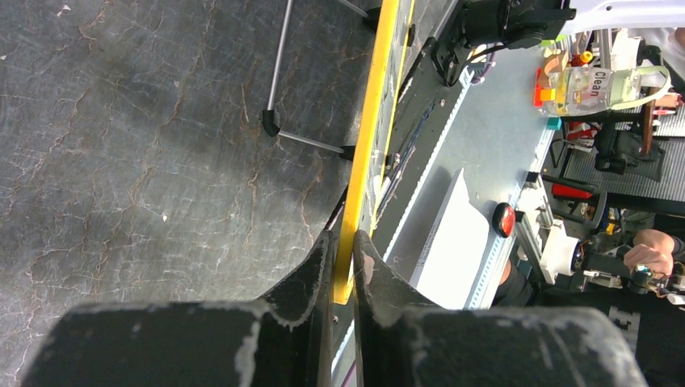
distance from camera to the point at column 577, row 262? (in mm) 955 millimetres
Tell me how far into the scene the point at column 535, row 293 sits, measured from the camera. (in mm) 1064 millimetres
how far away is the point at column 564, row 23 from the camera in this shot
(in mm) 425 millimetres
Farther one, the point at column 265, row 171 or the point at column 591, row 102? the point at column 591, row 102
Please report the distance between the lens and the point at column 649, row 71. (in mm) 710 millimetres
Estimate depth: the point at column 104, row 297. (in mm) 257 millimetres
